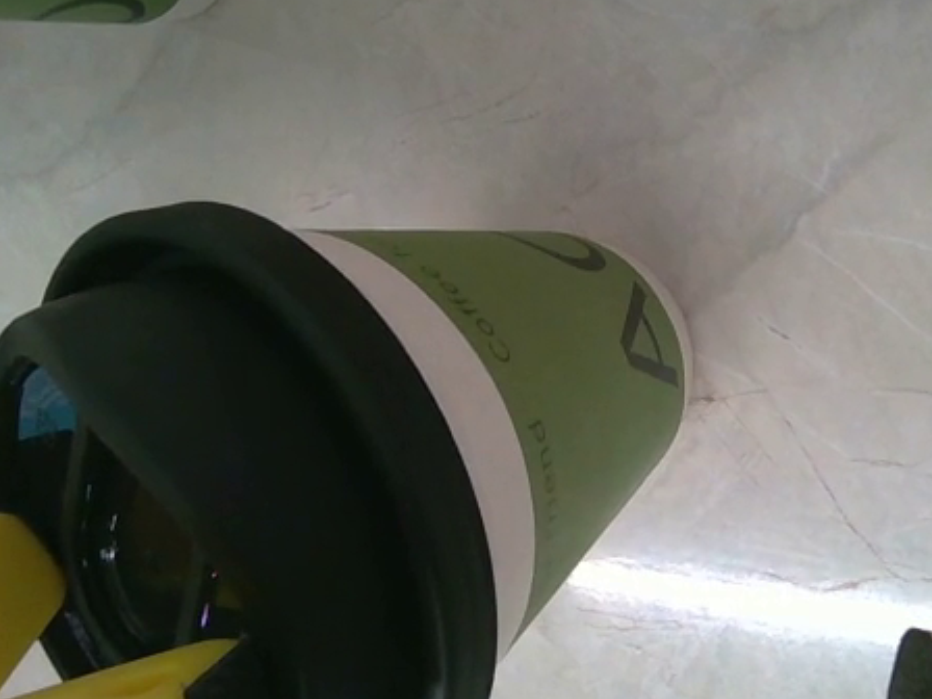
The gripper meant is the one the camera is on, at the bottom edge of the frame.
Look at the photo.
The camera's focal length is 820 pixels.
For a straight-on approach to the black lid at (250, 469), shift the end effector 3.5 cm to the left and 2.5 cm up.
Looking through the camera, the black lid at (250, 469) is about 8.6 cm away.
